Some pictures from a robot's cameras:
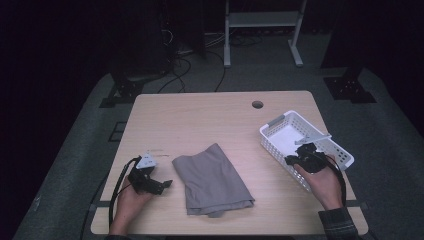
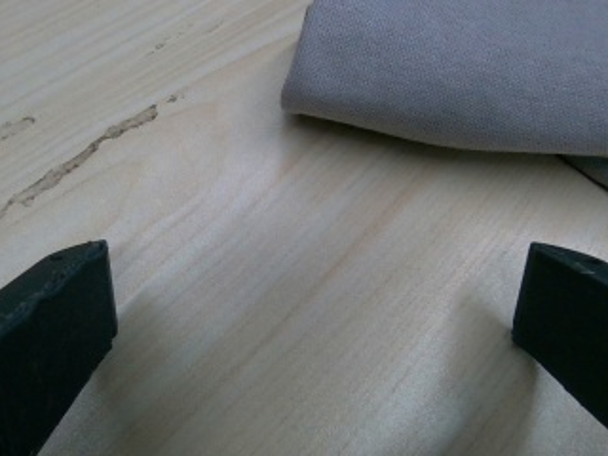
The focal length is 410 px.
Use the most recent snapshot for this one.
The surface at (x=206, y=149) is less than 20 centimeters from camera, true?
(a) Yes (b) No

a

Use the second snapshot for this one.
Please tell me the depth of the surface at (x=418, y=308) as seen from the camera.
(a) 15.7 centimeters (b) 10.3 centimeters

b

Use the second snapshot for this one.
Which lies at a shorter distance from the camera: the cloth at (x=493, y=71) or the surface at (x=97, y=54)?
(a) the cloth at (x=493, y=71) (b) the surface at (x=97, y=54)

a

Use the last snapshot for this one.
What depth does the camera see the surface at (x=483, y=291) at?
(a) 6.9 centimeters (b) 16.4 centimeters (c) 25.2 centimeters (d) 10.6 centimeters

d

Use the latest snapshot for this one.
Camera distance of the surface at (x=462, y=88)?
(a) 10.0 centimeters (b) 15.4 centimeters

a

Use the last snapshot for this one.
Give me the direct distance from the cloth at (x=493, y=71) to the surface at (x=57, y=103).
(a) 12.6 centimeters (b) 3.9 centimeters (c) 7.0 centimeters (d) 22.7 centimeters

a

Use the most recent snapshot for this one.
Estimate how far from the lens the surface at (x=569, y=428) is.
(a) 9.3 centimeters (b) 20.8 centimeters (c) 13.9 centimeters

a

